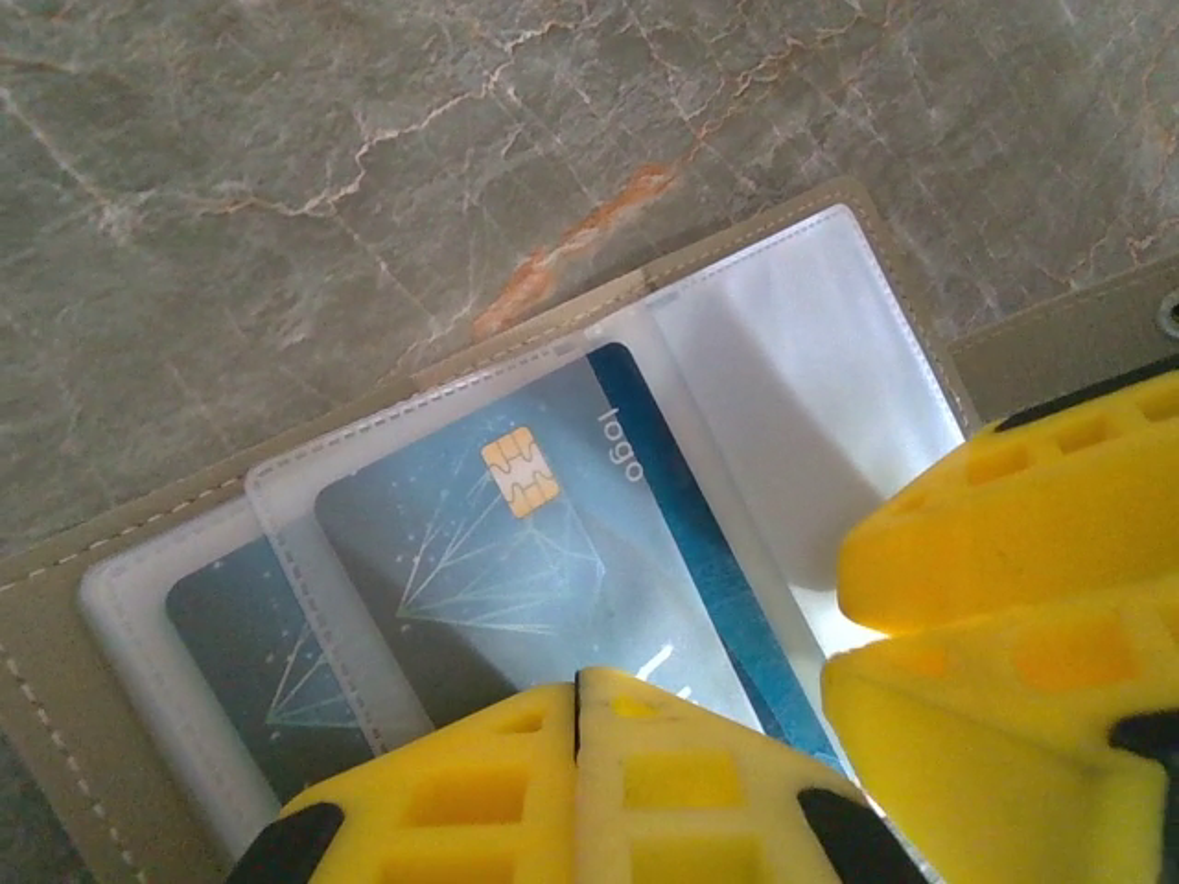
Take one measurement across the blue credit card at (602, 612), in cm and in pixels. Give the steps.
Actual size ≈ 5.3 cm
Endpoints: (422, 704), (729, 548)
Size in the image = √((729 - 422)² + (704 - 548)²) = 344 px
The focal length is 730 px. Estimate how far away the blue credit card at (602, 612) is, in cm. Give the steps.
Depth = focal length × actual size / size in the image = 730 × 5.3 / 344 = 11.2 cm
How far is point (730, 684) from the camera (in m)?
0.113
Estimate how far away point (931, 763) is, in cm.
7.8
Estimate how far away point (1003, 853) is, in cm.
7.2
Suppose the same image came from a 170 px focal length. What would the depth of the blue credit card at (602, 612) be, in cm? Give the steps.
Depth = focal length × actual size / size in the image = 170 × 5.3 / 344 = 2.6 cm
